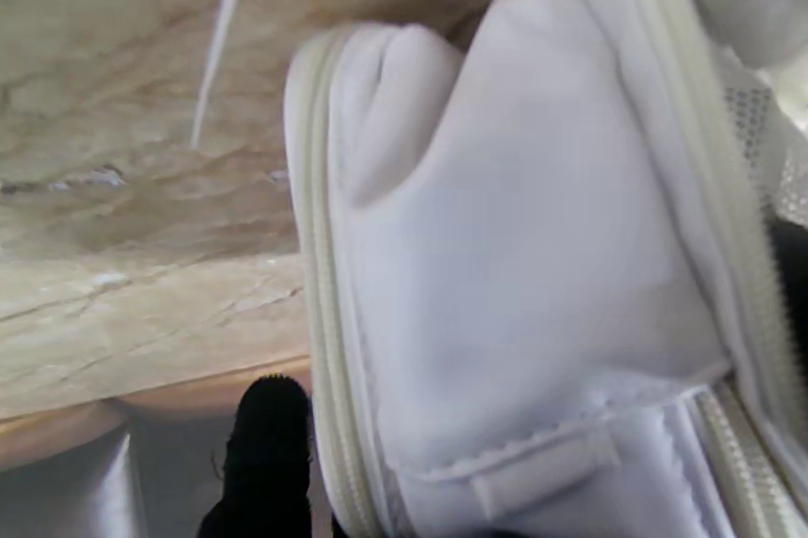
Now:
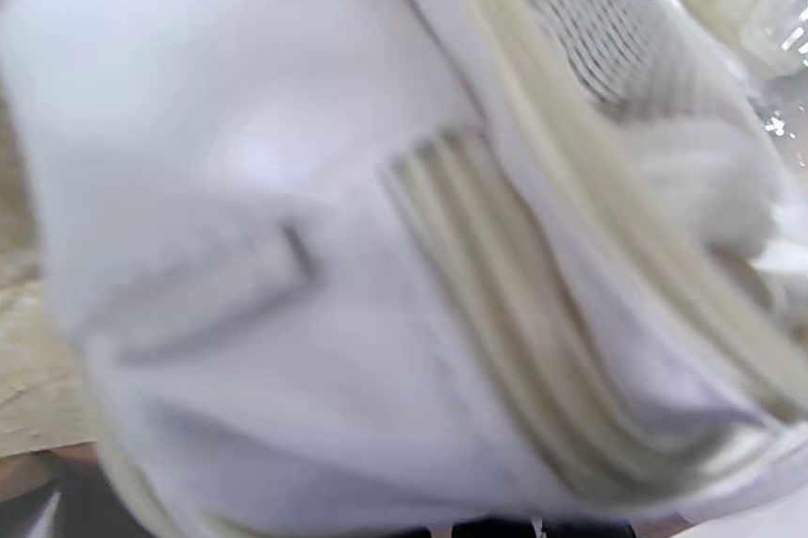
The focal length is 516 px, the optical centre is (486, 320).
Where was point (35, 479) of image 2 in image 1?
[108, 423]
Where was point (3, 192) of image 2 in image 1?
[81, 241]
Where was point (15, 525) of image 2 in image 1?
[94, 464]
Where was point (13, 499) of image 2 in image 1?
[91, 442]
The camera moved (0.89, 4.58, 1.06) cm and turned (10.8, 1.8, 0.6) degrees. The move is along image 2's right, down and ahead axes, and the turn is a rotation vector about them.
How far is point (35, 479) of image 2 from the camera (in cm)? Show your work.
Match in image 1: (108, 423)
Lens distortion: small
With the camera's turn undone = (108, 423) rotated by (-10.8, -1.8, -0.6) degrees = (60, 538)
Disparity in y = 538 - 479 = 59 px
Pixels from centre = 538 - 320 = 218 px
Depth = (focal length · move down - pixels from centre · move ahead) / disparity = (516 · 4.58 - 218 · 1.06) / 59 = (2363.28 - 231.08) / 59 = 2132.2 / 59 = 36.1 cm
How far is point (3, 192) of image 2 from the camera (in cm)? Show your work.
Match in image 1: (81, 241)
Lens distortion: too large to triangulate
Depth by eye ≈ 15.5 cm
